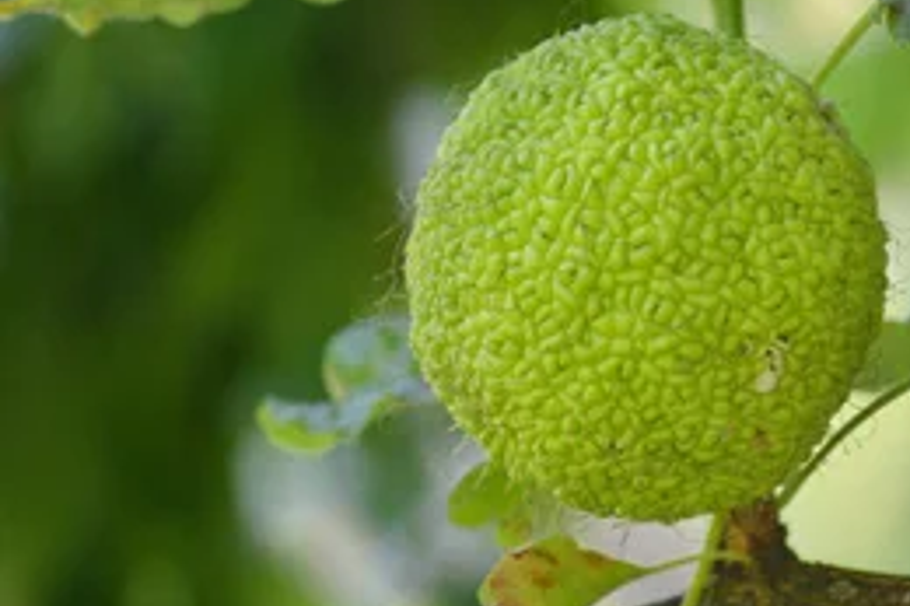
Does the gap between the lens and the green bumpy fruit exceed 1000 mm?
no
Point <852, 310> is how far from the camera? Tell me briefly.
Approximately 850 mm.
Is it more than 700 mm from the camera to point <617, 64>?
yes
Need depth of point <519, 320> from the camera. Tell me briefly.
Maybe 837 mm.
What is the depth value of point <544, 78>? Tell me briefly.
852 mm, roughly.
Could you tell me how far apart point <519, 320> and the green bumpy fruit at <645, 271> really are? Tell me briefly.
That's roughly 29 mm.
